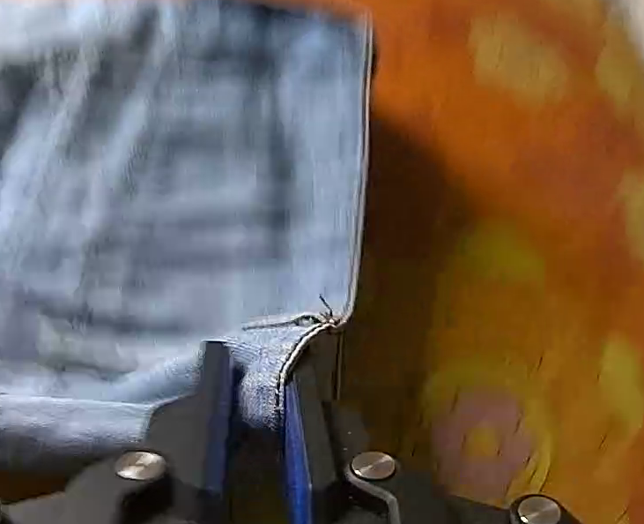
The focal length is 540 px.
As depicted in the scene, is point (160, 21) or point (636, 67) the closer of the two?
point (160, 21)

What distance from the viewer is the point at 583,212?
9.70 inches

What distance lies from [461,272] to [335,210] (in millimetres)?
72

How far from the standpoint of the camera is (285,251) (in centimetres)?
16.9

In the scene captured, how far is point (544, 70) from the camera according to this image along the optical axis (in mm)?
290

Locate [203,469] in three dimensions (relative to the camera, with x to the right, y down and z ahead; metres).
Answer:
(-0.017, 0.031, 0.077)

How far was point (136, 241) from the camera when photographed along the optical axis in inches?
6.57

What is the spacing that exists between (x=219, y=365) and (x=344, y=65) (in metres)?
0.136

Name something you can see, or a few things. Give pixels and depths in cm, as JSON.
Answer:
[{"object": "jeans", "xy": [73, 196], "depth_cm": 16.9}]

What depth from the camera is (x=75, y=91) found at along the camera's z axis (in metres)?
0.183

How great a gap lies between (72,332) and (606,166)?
26.6 centimetres

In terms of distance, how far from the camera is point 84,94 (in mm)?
183

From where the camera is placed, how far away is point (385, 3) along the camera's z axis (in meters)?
0.289

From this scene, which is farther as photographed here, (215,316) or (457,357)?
(457,357)

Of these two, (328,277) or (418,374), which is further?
(418,374)

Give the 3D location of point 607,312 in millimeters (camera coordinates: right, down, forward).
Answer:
(130, 24, 224)

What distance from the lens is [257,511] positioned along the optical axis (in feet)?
0.544

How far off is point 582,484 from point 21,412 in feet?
0.651
